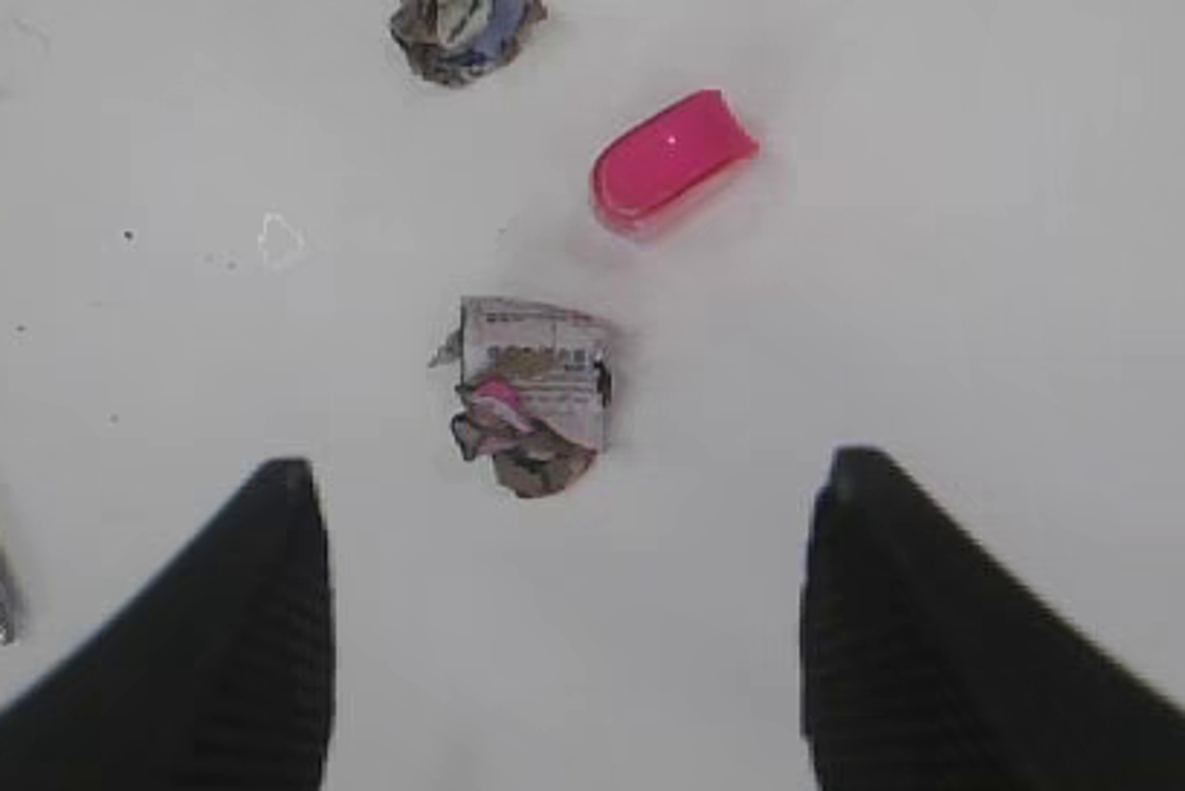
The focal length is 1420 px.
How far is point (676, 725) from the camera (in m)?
0.329
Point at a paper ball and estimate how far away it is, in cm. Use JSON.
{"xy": [531, 395], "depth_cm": 31.5}
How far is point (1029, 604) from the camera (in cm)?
9.2
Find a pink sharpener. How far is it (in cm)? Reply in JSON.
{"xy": [673, 160], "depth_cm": 31.3}
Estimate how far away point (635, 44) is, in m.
0.353
